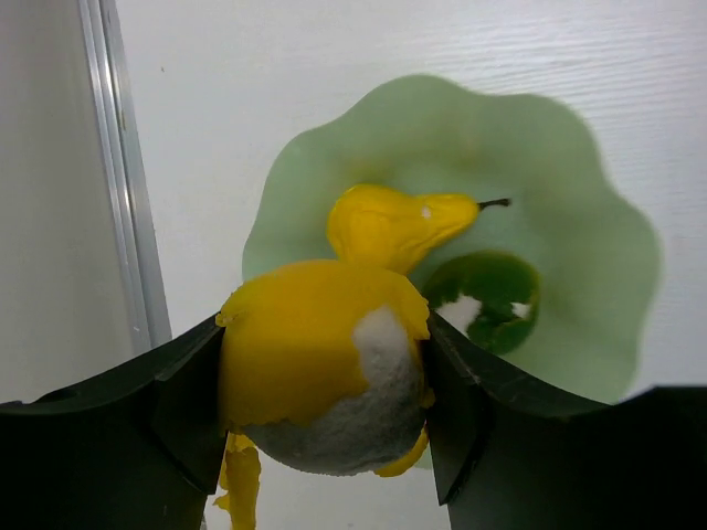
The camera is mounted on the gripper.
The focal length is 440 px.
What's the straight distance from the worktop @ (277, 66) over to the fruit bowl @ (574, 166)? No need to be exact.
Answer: Around 201 millimeters.
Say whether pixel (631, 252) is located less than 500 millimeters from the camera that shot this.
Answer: Yes
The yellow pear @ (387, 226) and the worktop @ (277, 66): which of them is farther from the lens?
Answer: The worktop, I'd say.
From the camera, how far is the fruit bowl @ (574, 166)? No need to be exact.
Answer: 216 millimeters from the camera.
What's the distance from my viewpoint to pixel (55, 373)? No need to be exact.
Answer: Somewhere near 374 millimeters.
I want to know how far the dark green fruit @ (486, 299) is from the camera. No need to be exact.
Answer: 242 millimeters from the camera.
